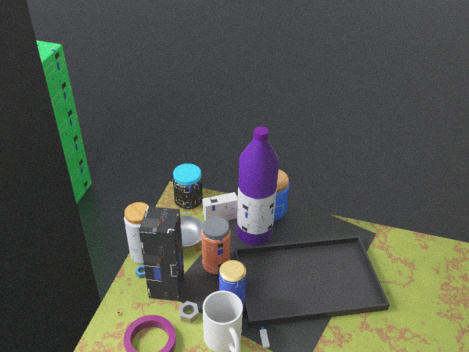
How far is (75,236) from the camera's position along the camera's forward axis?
1676 millimetres

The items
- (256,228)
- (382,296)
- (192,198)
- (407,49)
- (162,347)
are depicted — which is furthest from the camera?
(407,49)

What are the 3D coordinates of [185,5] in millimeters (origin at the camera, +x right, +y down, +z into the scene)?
(-411, -1414, 4377)

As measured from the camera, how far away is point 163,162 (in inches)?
111.78

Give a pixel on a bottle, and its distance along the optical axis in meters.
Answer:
(257,189), 1.158 meters

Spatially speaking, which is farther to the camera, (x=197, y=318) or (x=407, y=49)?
(x=407, y=49)

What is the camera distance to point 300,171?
110.47 inches

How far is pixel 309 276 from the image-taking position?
3.957 feet

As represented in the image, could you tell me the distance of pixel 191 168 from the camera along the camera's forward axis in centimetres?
134.0

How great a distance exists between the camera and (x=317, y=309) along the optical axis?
3.742 ft

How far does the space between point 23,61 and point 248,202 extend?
0.627m

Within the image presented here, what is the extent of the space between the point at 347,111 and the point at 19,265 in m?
2.327

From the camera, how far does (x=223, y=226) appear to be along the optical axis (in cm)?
114.5

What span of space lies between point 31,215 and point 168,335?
1.896 feet

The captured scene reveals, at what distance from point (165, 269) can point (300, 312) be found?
0.306m

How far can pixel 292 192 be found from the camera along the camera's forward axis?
2679 millimetres

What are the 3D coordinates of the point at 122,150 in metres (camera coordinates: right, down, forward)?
(-0.616, -0.139, 2.909)

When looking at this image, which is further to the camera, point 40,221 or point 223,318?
point 40,221
